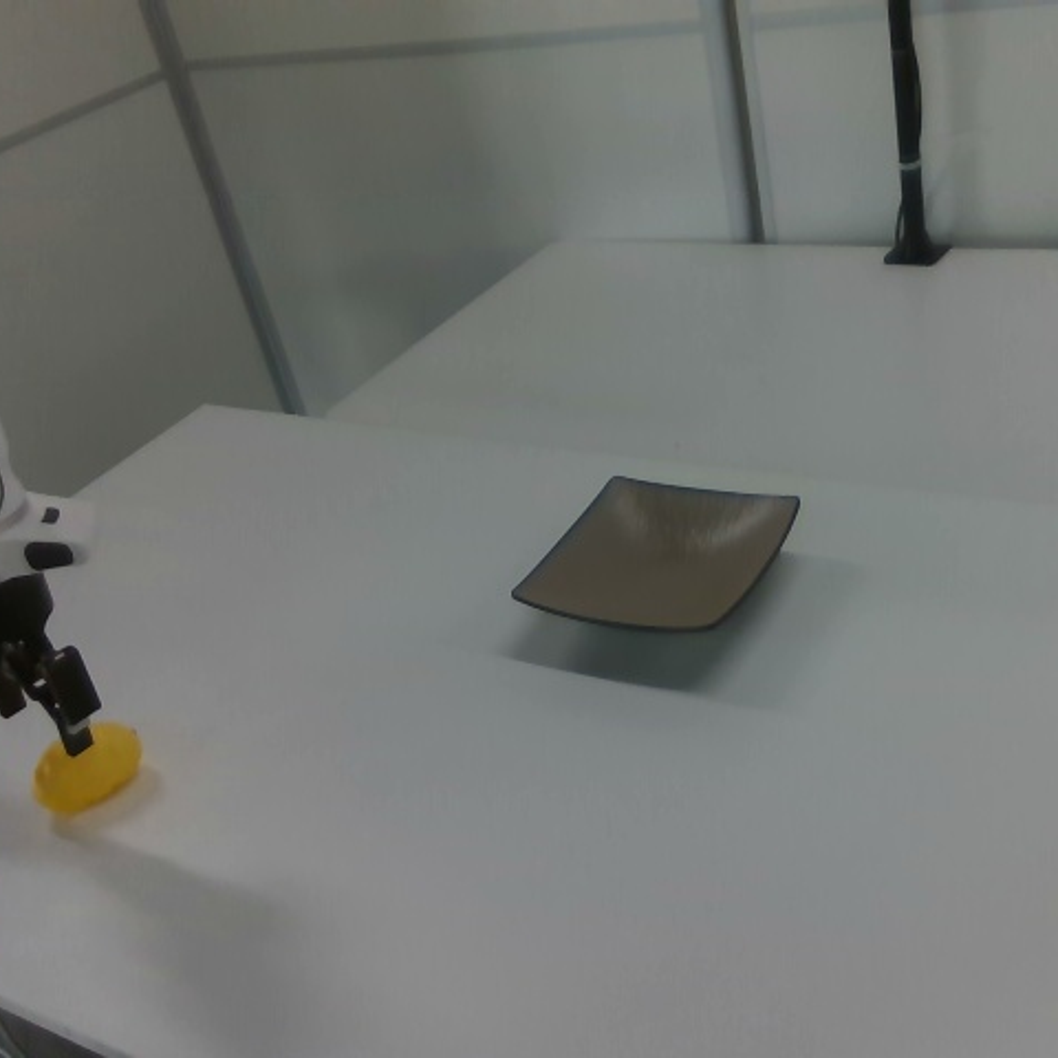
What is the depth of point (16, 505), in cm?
99.3
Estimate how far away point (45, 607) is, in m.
1.042
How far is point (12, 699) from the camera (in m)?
1.129
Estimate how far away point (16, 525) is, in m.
0.988
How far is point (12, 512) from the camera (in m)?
0.986
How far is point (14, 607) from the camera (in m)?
1.015
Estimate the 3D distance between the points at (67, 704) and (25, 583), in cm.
9.9
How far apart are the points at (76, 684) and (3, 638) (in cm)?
6.3
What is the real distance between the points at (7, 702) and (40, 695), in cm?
9.9
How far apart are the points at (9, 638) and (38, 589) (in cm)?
4.2
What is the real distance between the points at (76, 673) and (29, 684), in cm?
4.3
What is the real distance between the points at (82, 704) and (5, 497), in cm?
17.8
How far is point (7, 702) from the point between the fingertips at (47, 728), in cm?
4.6
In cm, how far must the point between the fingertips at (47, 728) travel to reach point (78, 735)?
6.0
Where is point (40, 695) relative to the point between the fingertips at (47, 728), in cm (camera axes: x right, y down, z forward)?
2.3, -3.5, -6.3
